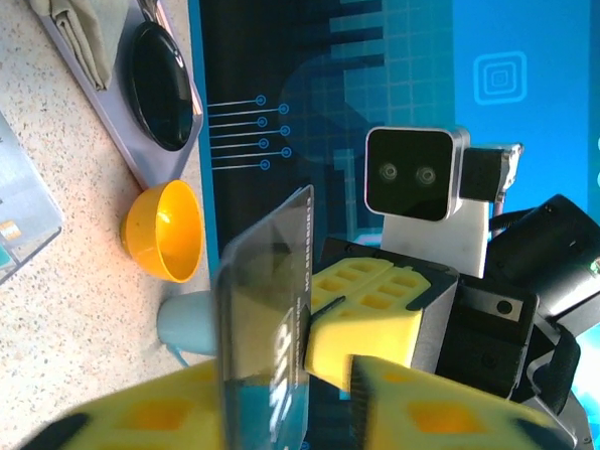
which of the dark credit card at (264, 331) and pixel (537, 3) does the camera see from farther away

pixel (537, 3)

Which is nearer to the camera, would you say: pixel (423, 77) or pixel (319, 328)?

pixel (319, 328)

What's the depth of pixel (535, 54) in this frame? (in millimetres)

596

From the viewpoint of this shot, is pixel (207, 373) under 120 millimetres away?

Yep

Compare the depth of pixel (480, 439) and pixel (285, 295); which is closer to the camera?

pixel (480, 439)

